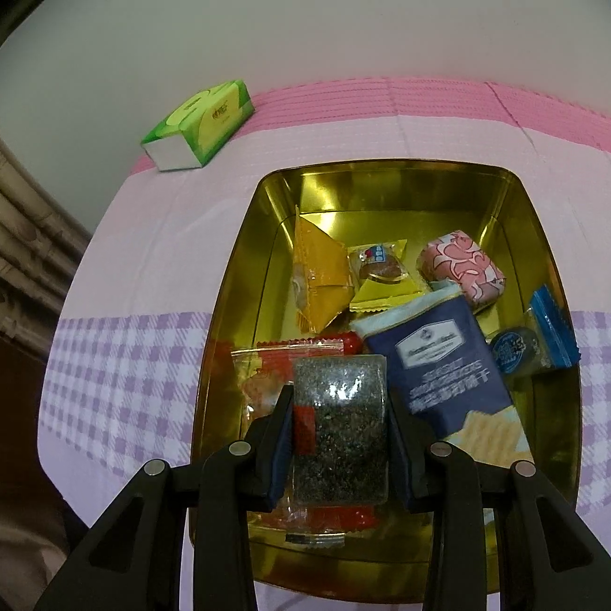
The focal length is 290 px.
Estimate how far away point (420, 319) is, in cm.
13.5
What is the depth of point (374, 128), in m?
0.265
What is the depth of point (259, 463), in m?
0.072
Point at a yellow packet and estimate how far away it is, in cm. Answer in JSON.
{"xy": [321, 278], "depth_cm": 15.2}
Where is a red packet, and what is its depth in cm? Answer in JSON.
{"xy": [267, 365], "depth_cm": 14.7}
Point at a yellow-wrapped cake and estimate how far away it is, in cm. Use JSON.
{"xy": [382, 278], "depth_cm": 16.3}
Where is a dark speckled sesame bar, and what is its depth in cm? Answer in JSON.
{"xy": [340, 433], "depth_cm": 9.9}
